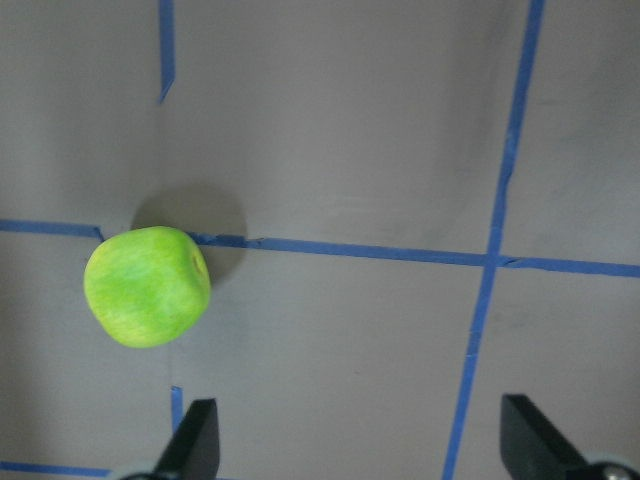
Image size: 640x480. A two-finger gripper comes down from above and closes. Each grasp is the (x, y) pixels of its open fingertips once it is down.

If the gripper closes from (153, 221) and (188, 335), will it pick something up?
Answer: Yes

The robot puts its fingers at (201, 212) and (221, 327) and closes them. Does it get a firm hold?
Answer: No

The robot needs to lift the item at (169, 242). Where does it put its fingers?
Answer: [[137, 222], [193, 330]]

